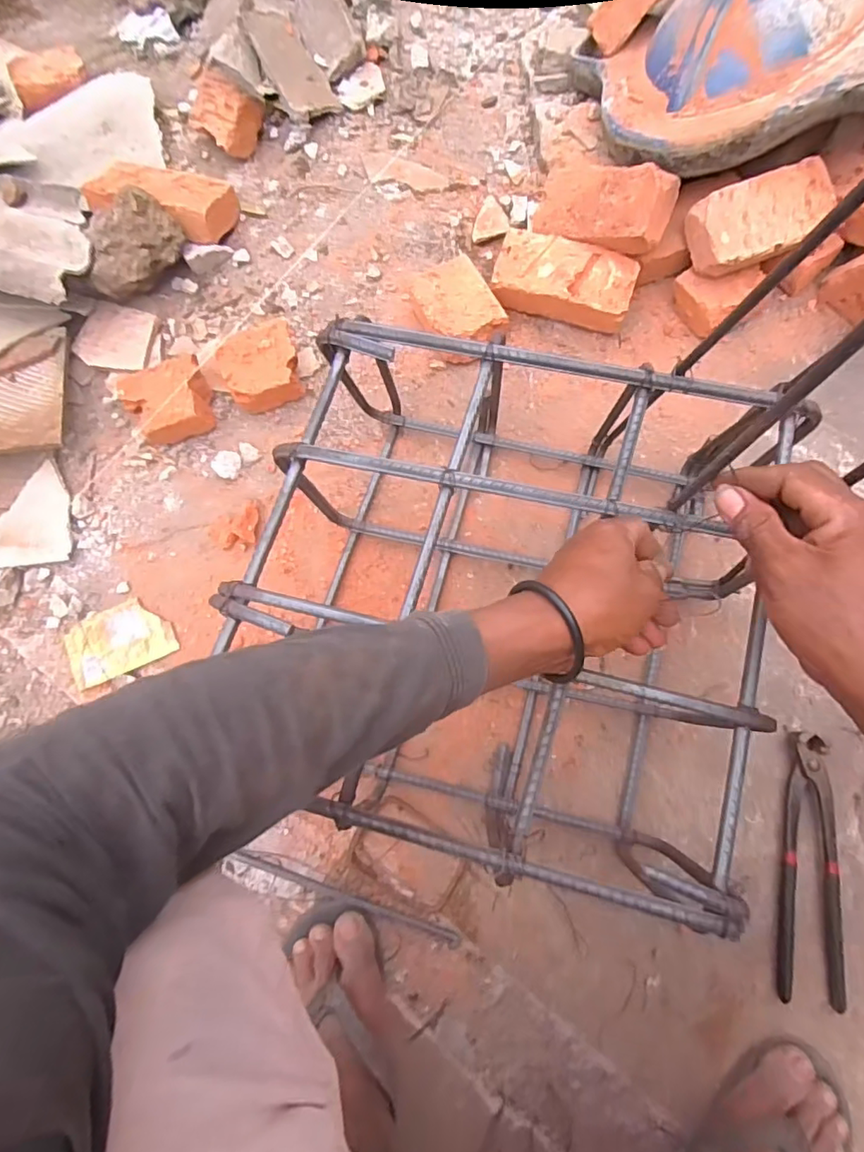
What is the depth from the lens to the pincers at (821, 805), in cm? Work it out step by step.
Edge pixels: (789, 733), (789, 1001)
True size parallel to the image plane ≈ 24.5 cm
Size in pixels = 1001 - 733 = 268 px
Focal length ≈ 550 px
Depth = focal length * true size / size in pixels = 550 * 24.5 / 268 = 50.3 cm
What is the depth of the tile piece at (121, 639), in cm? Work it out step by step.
Edge pixels: (70, 669), (171, 625)
True size parallel to the image plane ≈ 11.5 cm
Size in pixels = sqrt((171 - 70)^2 + (669 - 625)^2) = 110 px
Depth = focal length * true size / size in pixels = 550 * 11.5 / 110 = 57.5 cm
